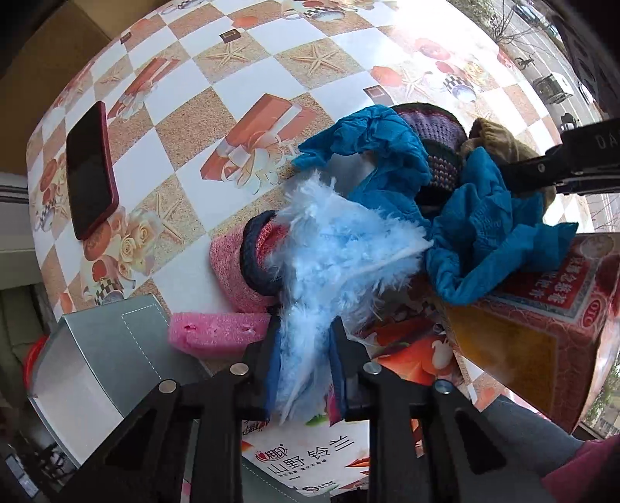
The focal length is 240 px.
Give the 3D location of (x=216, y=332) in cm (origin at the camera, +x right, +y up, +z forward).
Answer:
(-5.1, -4.0, 12.8)

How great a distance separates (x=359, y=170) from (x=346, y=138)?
53 millimetres

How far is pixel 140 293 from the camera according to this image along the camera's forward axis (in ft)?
0.564

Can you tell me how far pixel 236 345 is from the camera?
12.7cm

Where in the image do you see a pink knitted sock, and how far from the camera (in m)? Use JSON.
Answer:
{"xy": [229, 266], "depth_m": 0.145}

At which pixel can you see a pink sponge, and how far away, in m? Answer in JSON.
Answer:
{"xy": [213, 332], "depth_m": 0.128}

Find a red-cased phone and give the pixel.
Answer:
[89, 170]

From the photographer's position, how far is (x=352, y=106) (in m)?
0.164

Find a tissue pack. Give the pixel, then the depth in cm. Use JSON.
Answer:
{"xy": [310, 456], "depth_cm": 11.3}

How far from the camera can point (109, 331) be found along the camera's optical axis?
103mm

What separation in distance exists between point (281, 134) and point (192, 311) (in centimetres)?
15.7

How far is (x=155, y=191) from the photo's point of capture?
167mm

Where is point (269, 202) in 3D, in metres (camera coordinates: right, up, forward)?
(-0.026, 0.045, 0.169)

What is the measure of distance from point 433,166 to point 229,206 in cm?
14.3

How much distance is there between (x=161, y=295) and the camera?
0.172 meters

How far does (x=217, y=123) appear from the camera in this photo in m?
0.164

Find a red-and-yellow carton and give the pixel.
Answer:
(543,329)

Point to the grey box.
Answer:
(97,348)

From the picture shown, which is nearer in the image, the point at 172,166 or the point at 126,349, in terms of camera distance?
the point at 126,349

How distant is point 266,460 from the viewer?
11.5cm

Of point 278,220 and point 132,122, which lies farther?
point 132,122

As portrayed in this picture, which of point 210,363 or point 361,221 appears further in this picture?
point 210,363
